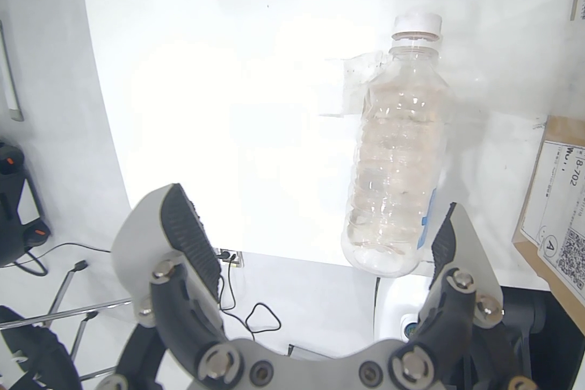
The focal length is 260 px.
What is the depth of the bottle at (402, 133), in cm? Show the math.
True size ≈ 18.0 cm
Edge pixels: (379, 275), (422, 14)
Size in the image = sqrt((422 - 379)^2 + (275 - 14)^2) = 265 px
Depth = focal length * true size / size in the image = 260 * 18.0 / 265 = 17.7 cm
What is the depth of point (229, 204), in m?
0.28
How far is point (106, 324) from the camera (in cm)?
153.9
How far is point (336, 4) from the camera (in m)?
0.20
